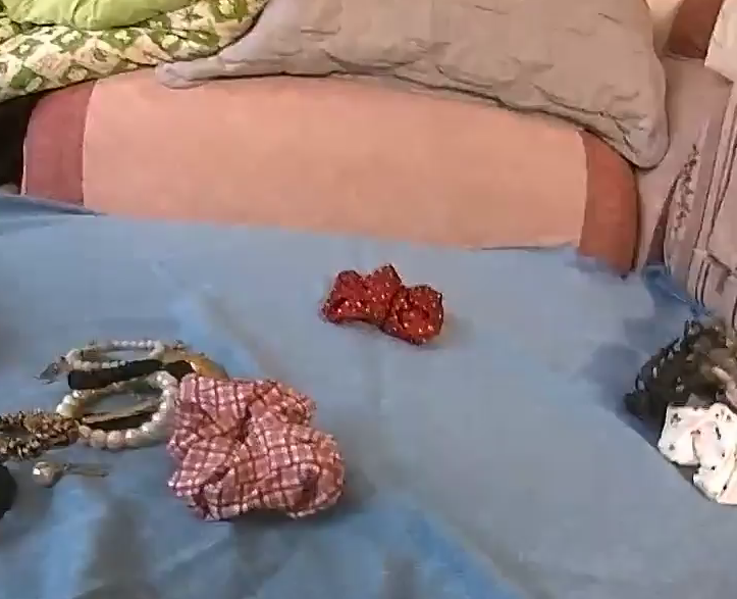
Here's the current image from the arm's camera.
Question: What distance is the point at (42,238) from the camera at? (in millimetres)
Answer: approx. 588 millimetres

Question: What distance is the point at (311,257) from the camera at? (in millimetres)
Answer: approx. 622 millimetres

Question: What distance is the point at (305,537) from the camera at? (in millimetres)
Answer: approx. 261 millimetres

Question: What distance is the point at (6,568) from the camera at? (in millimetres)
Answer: approx. 208 millimetres

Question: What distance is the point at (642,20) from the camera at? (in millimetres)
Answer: approx. 862 millimetres

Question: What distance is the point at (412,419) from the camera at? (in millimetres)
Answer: approx. 380 millimetres

